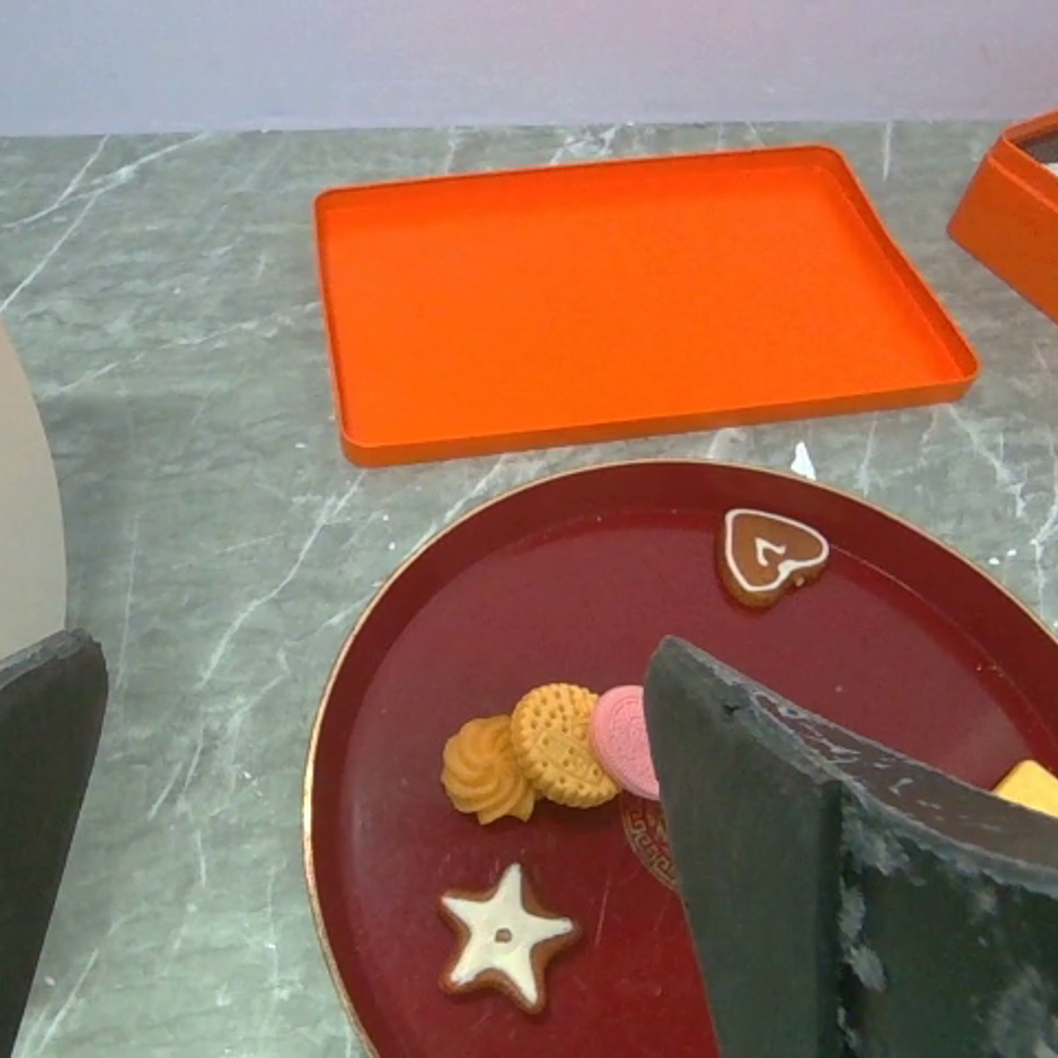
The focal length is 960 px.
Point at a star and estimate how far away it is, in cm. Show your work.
Position in the image: (512, 935)
Opposite edges: (491, 986), (522, 871)
Size in pixels = sqrt((522 - 491)^2 + (986 - 871)^2) = 119 px
Physical size ≈ 3.9 cm
Depth = focal length * physical size / size in pixels = 960 * 3.9 / 119 = 31.5 cm
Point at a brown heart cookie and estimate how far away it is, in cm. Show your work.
Position in the image: (772, 552)
Opposite edges: (719, 547), (814, 576)
Size in pixels = sqrt((814 - 719)^2 + (576 - 547)^2) = 99 px
Physical size ≈ 4.1 cm
Depth = focal length * physical size / size in pixels = 960 * 4.1 / 99 = 39.8 cm
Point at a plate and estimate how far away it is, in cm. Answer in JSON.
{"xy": [545, 594], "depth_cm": 41.0}
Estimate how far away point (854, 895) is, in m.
0.079
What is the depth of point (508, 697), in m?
0.383
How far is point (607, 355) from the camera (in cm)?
49.5
